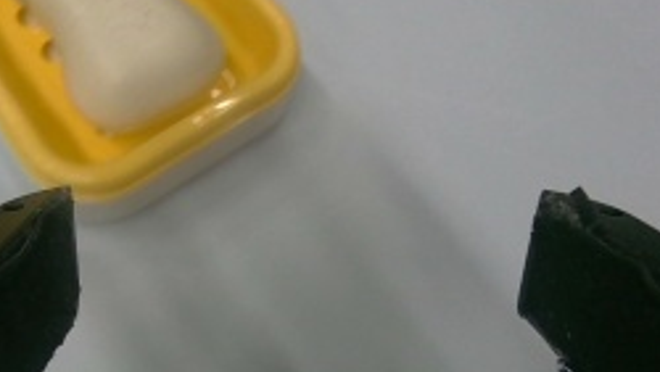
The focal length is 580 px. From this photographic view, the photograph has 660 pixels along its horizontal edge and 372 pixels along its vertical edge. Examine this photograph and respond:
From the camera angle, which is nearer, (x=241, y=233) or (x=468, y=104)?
(x=241, y=233)

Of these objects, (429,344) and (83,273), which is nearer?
(83,273)

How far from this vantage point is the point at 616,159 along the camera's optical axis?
0.243m

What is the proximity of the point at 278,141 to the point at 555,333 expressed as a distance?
0.135 m

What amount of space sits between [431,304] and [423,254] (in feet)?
0.057

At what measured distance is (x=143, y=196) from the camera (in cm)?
16.6

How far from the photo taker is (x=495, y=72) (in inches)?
9.67

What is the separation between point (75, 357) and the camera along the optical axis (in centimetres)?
16.4

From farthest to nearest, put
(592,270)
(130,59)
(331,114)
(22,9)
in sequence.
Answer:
(331,114)
(22,9)
(130,59)
(592,270)

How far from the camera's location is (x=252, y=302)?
0.606 ft

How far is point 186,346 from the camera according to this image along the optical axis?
17.4cm

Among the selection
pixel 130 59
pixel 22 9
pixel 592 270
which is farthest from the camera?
pixel 22 9

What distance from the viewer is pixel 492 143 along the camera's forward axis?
23.2 cm

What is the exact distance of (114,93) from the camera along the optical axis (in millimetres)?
159

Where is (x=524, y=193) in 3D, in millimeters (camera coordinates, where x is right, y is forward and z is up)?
(71, 227, -3)

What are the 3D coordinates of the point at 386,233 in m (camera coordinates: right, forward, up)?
(0.019, 0.206, -0.017)

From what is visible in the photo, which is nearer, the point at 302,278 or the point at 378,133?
the point at 302,278

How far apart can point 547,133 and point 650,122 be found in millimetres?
48

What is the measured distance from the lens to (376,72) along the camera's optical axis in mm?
231

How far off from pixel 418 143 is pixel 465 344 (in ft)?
0.242

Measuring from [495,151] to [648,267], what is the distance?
158 mm

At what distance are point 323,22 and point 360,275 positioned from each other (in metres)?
0.103

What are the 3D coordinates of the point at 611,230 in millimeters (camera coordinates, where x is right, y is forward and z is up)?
(37, 82, -6)
